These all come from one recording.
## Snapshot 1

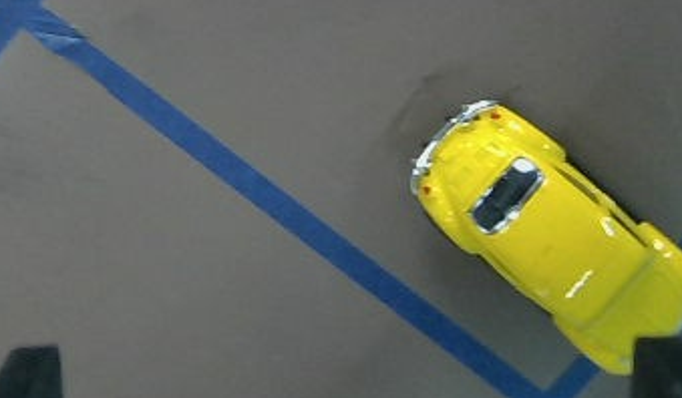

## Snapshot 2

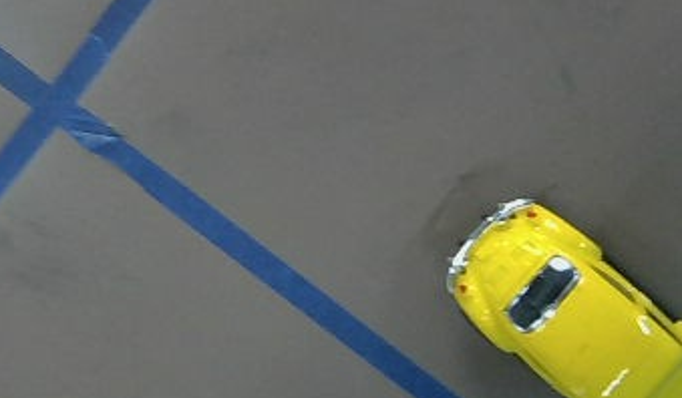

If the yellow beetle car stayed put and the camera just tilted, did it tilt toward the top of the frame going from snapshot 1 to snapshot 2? Yes
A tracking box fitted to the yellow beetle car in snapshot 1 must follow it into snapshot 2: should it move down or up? Down
